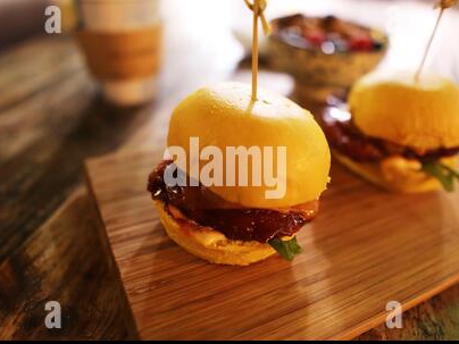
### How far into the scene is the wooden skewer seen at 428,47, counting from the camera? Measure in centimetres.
34.6 cm, roughly.

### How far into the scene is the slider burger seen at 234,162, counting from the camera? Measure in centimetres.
28.2 cm, roughly.

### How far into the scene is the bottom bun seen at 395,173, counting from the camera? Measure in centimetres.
36.1 cm, roughly.

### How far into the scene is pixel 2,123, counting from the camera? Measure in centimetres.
43.3 cm, roughly.

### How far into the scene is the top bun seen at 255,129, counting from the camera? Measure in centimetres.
28.4 cm, roughly.

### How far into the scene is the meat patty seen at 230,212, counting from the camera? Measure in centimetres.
29.1 cm, roughly.

